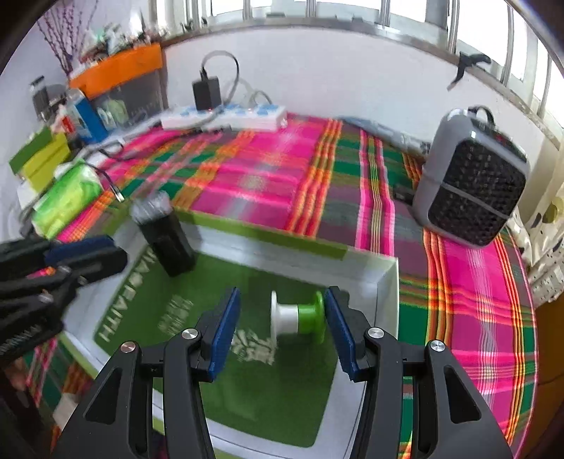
### does pixel column 256, row 80 sit closer to the lens than pixel column 439, row 285 does
(yes/no)
No.

### Compared with pixel column 199, row 300, is pixel column 101, row 159 farther from the camera? (yes/no)
Yes.

### For this image, is the camera closer to pixel column 300, row 76 or not, when compared with pixel column 284, row 296? (yes/no)
No.

### What's the camera's distance to pixel column 96, row 245?
Roughly 11.5cm.

### How far would I have to move to get from pixel column 284, row 296 to pixel column 199, row 300 in a straight line?
Roughly 6.3cm.

### How far is pixel column 439, row 285 to pixel column 300, row 76?
Roughly 42.3cm.

